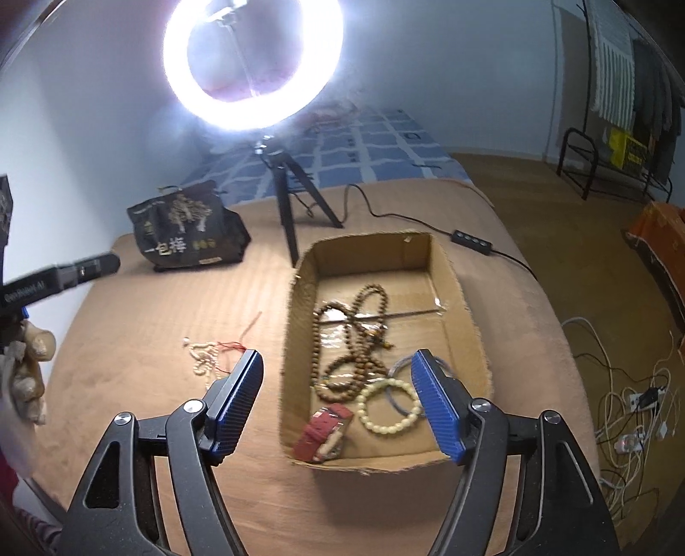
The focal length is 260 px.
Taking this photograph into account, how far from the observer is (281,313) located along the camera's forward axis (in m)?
0.348

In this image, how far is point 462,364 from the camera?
237 millimetres

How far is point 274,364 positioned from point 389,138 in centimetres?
86.7

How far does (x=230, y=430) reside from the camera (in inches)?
2.86

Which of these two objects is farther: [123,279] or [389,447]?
[123,279]

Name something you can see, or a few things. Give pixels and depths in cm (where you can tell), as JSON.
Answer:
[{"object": "shallow cardboard box", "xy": [300, 300], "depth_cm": 30.0}, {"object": "cream bead bracelet", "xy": [388, 406]}, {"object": "red strap", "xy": [326, 432], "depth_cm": 17.9}]

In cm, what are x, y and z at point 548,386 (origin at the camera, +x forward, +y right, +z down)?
(21.5, 24.5, 11.8)

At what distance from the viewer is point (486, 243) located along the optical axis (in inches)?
14.25

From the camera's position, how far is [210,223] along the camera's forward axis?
0.390m

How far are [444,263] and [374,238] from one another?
9.4 cm

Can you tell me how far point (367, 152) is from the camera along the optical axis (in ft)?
2.450

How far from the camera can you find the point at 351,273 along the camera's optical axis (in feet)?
1.204

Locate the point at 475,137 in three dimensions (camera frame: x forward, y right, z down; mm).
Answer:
(1362, 913, -970)

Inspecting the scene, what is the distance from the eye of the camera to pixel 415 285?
0.336 meters

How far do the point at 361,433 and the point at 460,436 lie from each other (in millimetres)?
187

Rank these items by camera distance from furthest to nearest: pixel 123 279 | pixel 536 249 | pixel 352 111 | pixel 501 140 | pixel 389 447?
1. pixel 501 140
2. pixel 352 111
3. pixel 536 249
4. pixel 123 279
5. pixel 389 447

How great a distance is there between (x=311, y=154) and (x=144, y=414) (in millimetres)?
836

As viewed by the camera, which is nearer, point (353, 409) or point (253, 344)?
point (353, 409)
